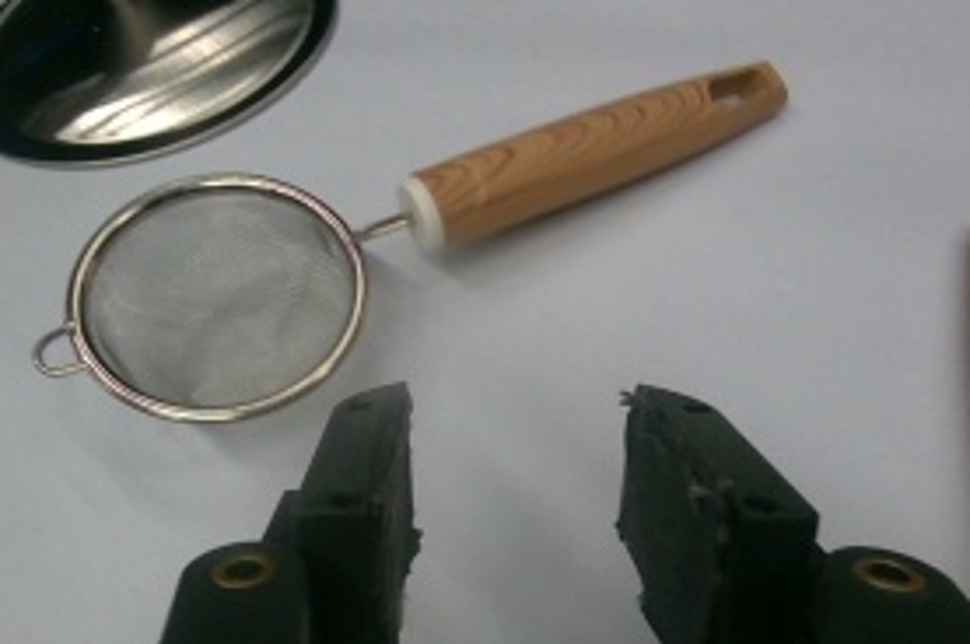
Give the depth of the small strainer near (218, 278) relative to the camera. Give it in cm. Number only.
20.6
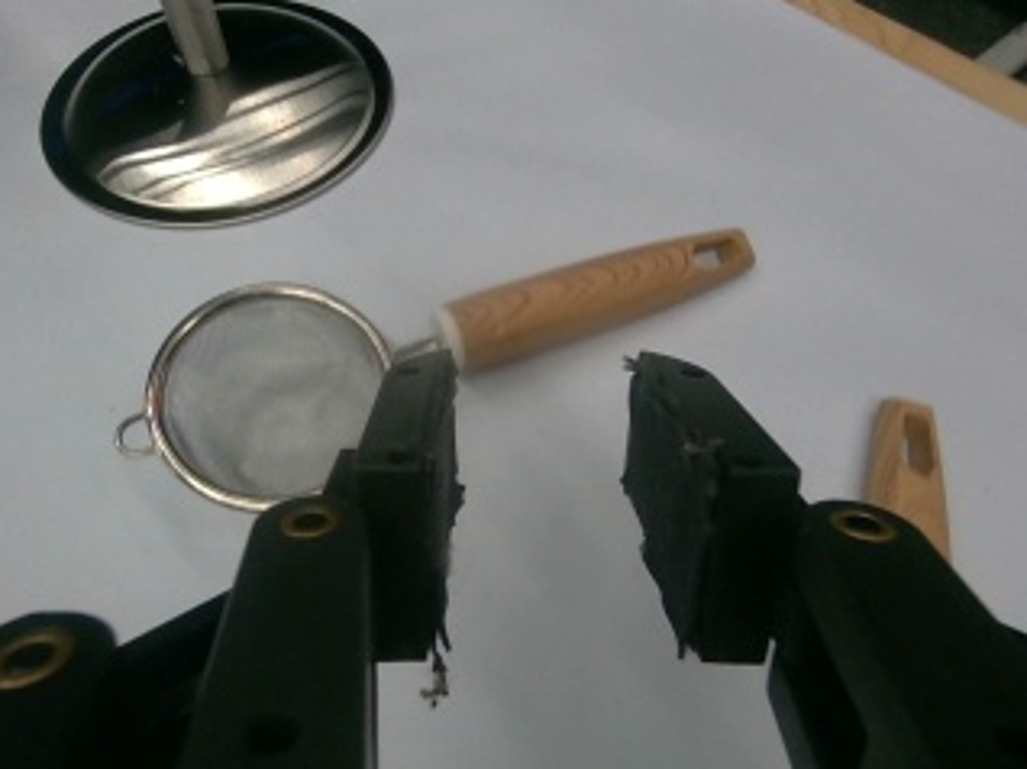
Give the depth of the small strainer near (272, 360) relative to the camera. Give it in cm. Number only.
23.6
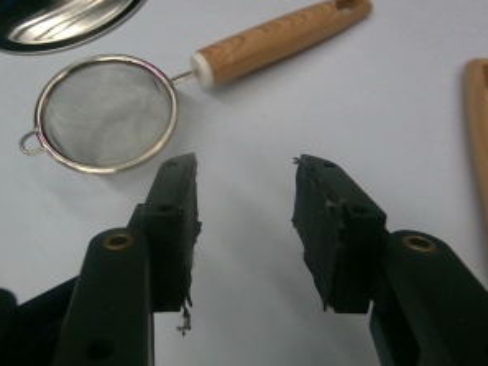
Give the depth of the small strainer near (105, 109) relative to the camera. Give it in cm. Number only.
20.3
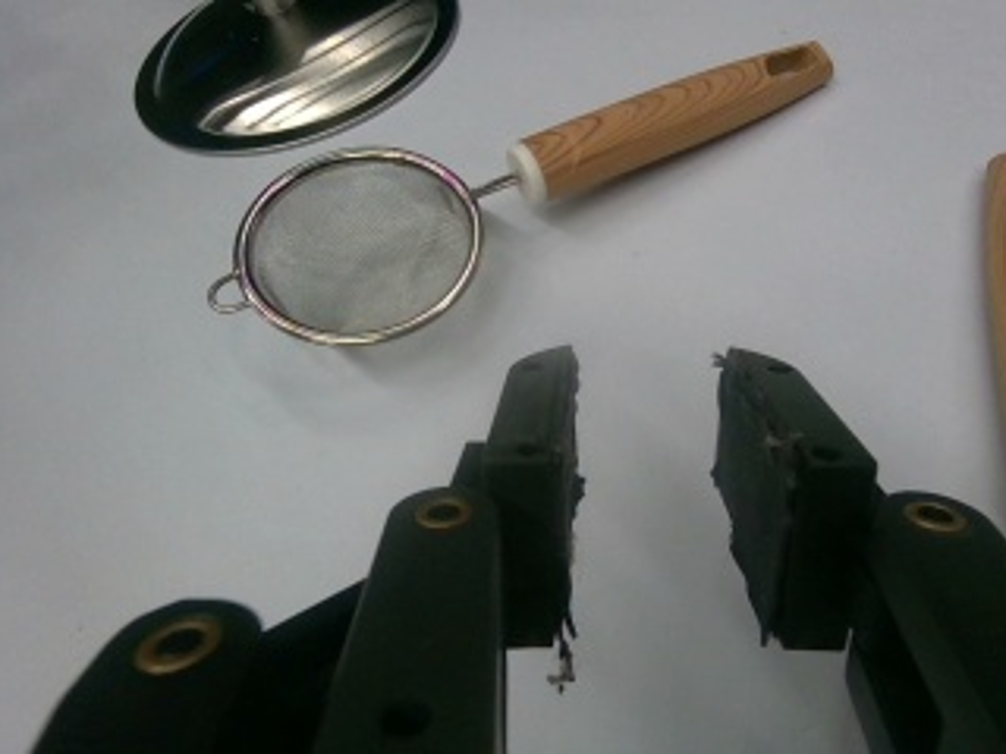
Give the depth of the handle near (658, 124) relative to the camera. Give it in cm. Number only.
21.6
